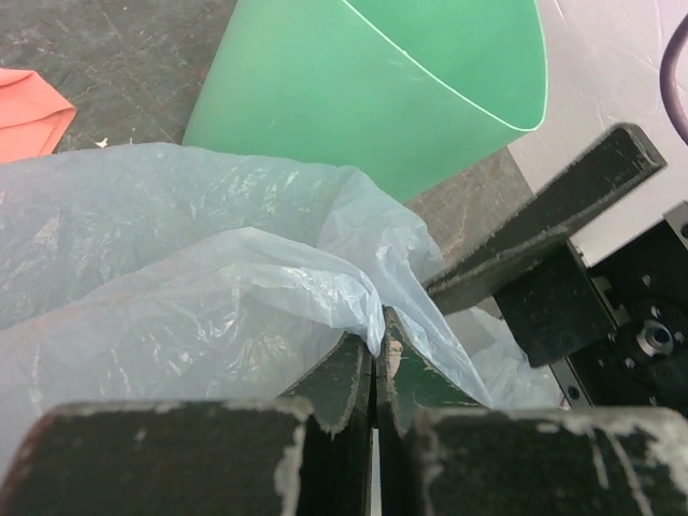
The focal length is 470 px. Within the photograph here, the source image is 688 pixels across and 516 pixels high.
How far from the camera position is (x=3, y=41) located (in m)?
0.394

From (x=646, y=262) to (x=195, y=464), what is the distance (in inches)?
7.38

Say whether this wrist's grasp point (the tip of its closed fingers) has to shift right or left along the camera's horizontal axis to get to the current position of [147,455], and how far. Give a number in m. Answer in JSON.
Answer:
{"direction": "left", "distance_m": 0.023}

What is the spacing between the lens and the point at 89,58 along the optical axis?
0.428 m

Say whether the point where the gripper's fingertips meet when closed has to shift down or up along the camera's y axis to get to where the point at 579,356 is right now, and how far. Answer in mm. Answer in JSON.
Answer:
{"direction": "down", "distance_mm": 24}

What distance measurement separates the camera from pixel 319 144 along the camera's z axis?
0.313m

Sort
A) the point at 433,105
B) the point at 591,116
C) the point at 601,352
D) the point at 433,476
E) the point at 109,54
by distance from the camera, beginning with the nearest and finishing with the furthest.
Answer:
the point at 433,476
the point at 601,352
the point at 433,105
the point at 109,54
the point at 591,116

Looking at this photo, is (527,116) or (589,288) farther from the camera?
(527,116)

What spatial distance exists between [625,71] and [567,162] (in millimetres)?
159

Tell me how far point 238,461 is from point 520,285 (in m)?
0.190

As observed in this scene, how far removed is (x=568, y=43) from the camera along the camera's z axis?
0.690 m

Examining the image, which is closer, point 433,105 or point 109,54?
point 433,105

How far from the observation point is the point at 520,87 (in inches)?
13.59

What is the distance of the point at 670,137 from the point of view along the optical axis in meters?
0.637

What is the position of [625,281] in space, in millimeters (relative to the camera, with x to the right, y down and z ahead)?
(112, 9, 176)

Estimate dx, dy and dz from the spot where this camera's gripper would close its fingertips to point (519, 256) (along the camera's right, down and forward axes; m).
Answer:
(0.057, -0.020, 0.025)

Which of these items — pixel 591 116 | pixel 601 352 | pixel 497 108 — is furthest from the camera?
pixel 591 116

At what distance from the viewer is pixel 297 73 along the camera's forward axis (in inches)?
10.84

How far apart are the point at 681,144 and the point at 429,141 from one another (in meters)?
0.555

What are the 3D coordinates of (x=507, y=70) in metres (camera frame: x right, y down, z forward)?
(0.133, -0.153, 0.367)

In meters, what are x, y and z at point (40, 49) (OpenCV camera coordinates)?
(-0.254, -0.174, 0.407)

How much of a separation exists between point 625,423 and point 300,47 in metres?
0.268

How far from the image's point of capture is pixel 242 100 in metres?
0.321

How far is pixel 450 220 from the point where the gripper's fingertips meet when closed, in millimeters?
504

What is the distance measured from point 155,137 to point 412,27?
0.257m

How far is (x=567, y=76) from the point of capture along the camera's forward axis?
70.7 cm

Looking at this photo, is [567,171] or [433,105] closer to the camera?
[567,171]
